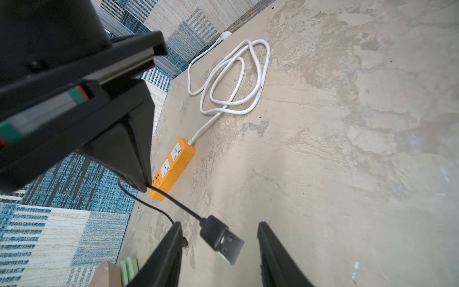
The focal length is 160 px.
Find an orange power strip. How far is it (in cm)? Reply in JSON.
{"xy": [182, 152], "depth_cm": 37.5}
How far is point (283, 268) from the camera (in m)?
0.066
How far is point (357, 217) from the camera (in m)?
0.160
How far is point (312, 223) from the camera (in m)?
0.183
